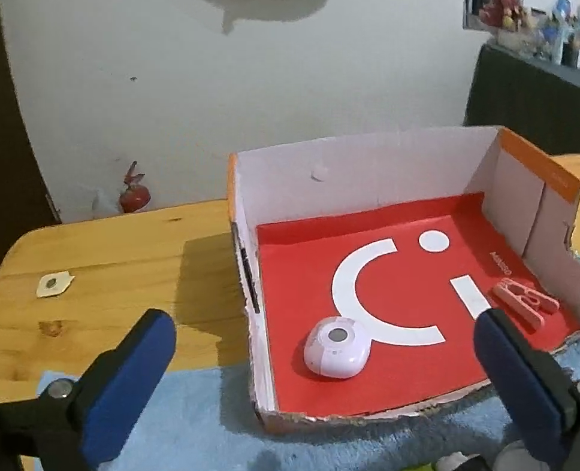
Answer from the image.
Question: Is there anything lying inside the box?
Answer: Yes, there is.

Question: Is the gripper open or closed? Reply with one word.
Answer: Open

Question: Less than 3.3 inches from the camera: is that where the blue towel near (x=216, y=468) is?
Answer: No.

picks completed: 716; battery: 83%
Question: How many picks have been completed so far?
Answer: 716 picks

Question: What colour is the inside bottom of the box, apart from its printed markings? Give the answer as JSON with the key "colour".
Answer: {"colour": "red"}

